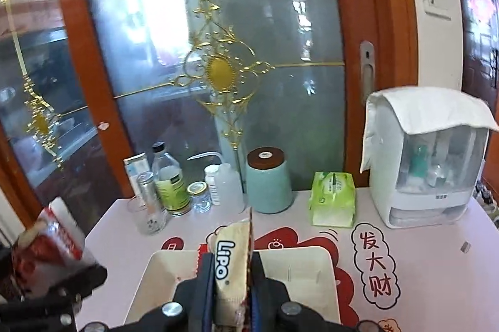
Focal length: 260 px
Would you need to add to the green tissue pack's x-coordinate to reach the centre's x?
Answer: no
If a grayscale depth render shows close things white and distant things black, which would be blacker, the teal canister or the cream Lipo packet at column 230, row 273?
Answer: the teal canister
Should the photographer's focus distance for the cream Lipo packet at column 230, row 273 be set nearer or farther compared with that for the green tissue pack?
Answer: nearer
If the camera were centred on the cream Lipo packet at column 230, row 273 and should pan to centre the green tissue pack, which pan direction would be an error, right or left?
Answer: left
